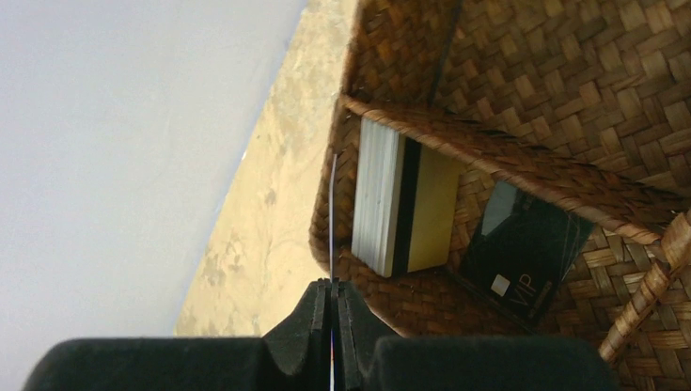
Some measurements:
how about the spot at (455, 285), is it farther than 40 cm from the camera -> no
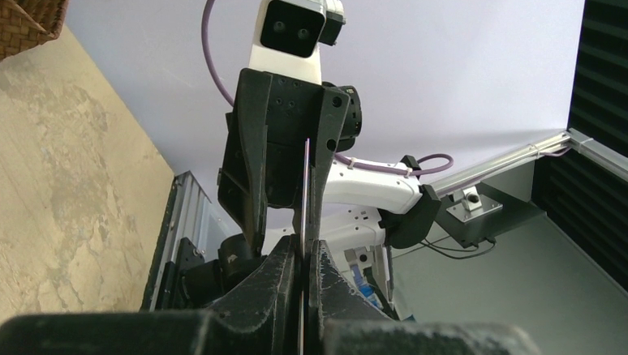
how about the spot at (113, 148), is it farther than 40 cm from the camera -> yes
